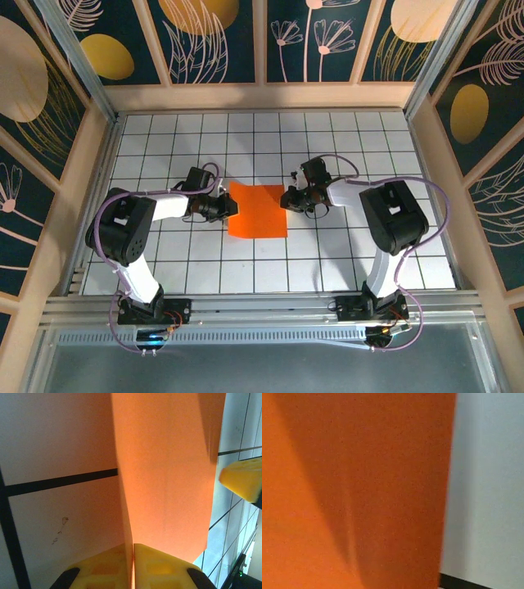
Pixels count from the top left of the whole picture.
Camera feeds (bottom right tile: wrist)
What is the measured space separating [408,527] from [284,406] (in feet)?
0.191

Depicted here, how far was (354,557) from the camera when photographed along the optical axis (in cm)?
10.0

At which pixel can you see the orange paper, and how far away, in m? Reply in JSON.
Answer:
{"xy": [272, 490], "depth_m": 0.118}

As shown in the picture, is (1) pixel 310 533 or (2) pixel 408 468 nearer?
(2) pixel 408 468

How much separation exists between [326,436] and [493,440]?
0.160ft

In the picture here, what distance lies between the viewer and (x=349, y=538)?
10.0 centimetres

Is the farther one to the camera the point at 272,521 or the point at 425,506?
the point at 272,521

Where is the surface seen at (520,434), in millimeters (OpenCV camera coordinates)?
(25, -11, 71)

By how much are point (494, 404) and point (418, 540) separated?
36 mm

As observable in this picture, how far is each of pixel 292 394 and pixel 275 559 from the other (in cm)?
6.1

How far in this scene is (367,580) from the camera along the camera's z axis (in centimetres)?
9.8

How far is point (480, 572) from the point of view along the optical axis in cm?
7.9

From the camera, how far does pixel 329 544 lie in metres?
0.106

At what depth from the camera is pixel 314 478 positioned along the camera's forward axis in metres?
0.105

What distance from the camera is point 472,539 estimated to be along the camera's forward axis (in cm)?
7.9

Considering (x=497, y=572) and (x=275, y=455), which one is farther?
(x=275, y=455)

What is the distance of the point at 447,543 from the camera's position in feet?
0.271

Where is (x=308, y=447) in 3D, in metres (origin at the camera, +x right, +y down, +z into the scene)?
(-0.027, -0.014, 0.105)
